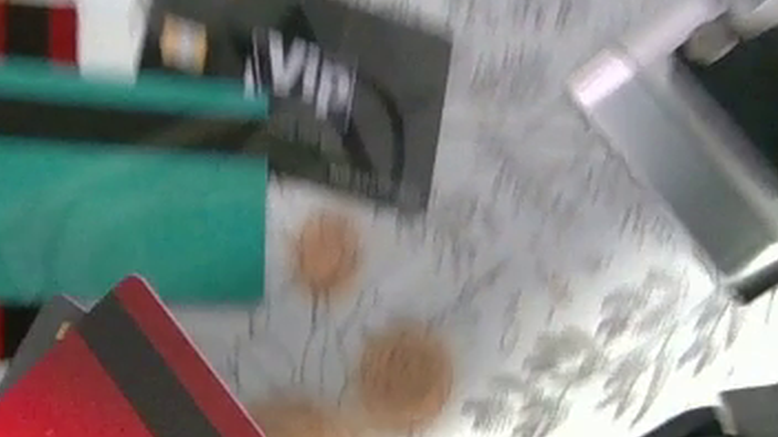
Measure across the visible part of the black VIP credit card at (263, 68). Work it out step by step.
Real size ≈ 8.4 cm
Endpoints: (150, 27), (438, 133)
Size in the image = √((438 - 150)² + (133 - 27)²) = 307 px
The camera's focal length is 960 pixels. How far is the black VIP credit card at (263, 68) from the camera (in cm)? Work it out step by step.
Distance = focal length · real size / size in the image = 960 · 8.4 / 307 = 26.3 cm
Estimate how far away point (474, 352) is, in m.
0.26
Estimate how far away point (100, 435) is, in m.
0.17
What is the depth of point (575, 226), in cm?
27.6
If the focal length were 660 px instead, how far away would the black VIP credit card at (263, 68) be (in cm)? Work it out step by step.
Distance = focal length · real size / size in the image = 660 · 8.4 / 307 = 18.1 cm
